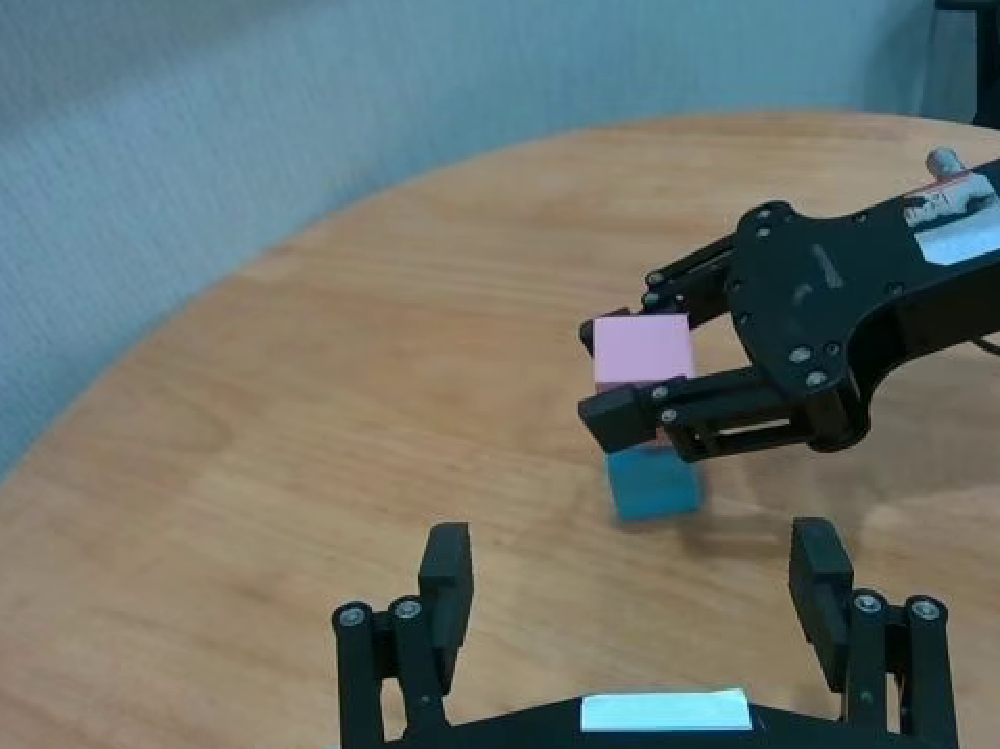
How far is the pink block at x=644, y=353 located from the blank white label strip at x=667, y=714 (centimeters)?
15.2

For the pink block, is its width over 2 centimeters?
yep

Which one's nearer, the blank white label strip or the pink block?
blank white label strip

